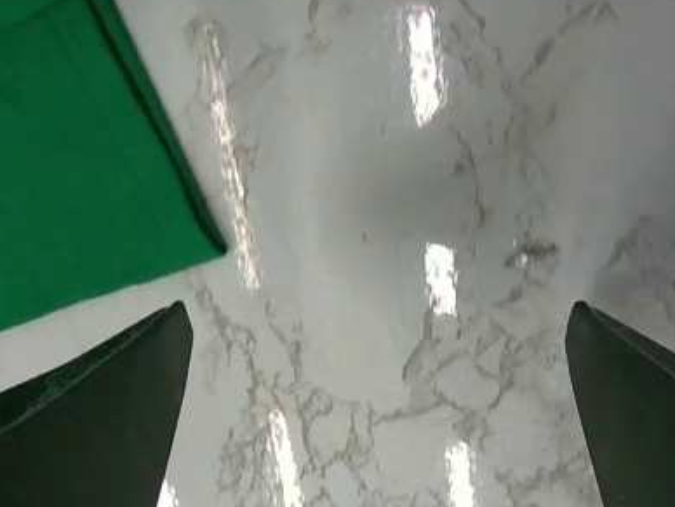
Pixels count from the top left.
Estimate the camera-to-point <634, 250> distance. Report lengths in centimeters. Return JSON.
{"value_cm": 14.2}

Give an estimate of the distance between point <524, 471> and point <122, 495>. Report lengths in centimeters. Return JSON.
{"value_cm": 10.7}

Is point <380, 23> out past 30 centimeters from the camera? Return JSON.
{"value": false}

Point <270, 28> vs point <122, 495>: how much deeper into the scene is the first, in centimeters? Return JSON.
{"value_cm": 4.7}

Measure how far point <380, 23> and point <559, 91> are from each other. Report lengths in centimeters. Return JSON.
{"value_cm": 4.2}

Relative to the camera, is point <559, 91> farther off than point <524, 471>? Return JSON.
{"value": false}

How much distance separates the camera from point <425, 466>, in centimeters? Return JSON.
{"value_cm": 19.4}

